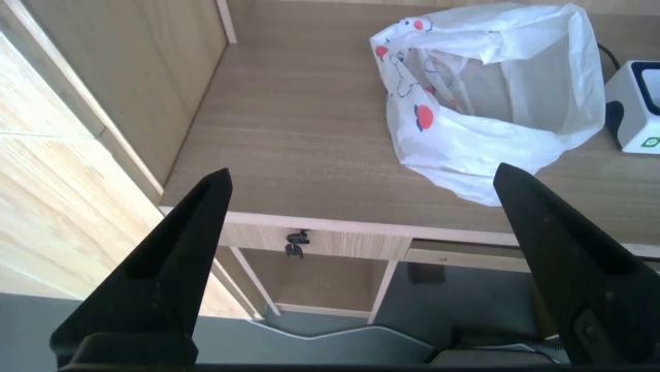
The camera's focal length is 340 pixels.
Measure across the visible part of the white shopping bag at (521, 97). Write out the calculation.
Real span ≈ 26.8 cm
Opposite edges: (387, 125), (604, 81)
Apparent span = √((604 − 387)² + (125 − 81)²) = 221 px
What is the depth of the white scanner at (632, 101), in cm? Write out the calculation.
Real span ≈ 12.4 cm
Opposite edges: (632, 60), (632, 153)
Apparent span = 153 − 60 = 93 px
Distance from the camera = focal length × real span ÷ apparent span = 340 × 12.4 ÷ 93 = 45.3 cm
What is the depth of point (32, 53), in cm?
24.8
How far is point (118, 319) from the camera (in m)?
0.071
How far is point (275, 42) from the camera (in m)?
0.576
